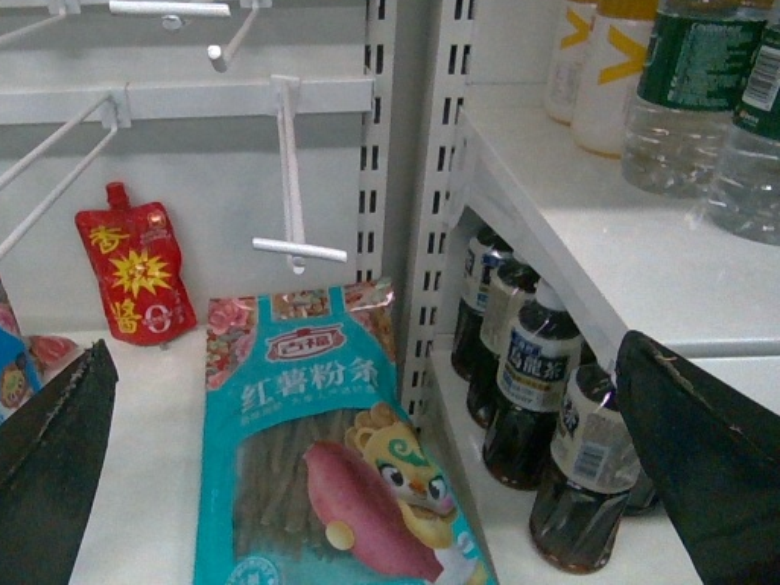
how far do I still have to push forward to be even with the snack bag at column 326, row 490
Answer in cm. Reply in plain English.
Close to 20.5 centimeters.
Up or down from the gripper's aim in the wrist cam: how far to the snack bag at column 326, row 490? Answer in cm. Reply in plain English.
30.4 centimeters down in the tool frame.
